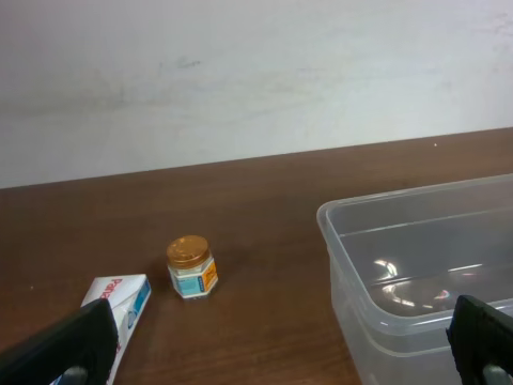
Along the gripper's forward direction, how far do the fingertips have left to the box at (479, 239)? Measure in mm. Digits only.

206

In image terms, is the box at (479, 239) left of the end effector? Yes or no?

No.

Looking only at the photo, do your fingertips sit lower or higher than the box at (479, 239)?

Lower.

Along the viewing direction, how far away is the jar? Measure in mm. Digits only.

318

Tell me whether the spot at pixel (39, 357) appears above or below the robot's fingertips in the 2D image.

Below.

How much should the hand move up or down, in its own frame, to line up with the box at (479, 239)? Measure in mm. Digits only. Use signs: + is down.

112

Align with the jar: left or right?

left

